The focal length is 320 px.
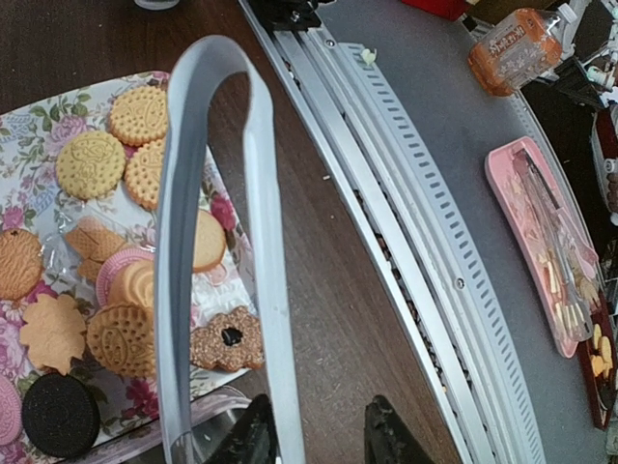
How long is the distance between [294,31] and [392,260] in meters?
0.251

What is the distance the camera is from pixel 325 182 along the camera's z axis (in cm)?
25.2

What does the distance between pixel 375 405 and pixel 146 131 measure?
201 mm

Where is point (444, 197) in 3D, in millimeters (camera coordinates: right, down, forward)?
(127, -44, 308)

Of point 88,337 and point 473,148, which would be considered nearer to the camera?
point 88,337

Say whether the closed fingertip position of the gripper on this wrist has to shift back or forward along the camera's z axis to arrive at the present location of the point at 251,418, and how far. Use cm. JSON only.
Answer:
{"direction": "back", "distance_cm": 1.7}

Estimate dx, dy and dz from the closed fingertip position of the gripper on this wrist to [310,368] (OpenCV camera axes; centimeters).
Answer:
(-0.6, 3.1, 11.1)

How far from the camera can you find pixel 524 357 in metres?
0.306

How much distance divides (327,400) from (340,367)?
0.025 metres

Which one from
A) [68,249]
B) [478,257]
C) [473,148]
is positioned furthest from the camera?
[473,148]

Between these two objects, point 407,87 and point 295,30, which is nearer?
point 295,30

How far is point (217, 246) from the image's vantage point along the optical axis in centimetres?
18.7

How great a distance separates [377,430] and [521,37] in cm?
52.8

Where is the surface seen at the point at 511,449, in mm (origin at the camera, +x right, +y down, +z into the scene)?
(211, 227, 263)

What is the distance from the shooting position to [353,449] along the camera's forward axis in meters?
0.199

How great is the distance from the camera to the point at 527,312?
328 mm

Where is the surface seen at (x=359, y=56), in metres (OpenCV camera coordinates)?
(0.046, -0.205, 0.320)

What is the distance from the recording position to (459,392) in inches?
9.99

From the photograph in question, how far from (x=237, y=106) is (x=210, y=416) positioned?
21.4 centimetres

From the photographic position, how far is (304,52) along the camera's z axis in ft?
0.947

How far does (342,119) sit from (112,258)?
219 mm

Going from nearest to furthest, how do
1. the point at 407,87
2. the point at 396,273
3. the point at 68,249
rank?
the point at 68,249
the point at 396,273
the point at 407,87

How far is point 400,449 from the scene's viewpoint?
0.062m

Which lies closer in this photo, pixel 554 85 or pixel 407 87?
pixel 407 87

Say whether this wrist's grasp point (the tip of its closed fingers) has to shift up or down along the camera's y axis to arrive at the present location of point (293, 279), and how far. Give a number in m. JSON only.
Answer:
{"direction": "up", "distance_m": 0.028}

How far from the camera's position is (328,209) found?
0.246 m

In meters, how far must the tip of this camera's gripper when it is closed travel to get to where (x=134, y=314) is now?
0.098
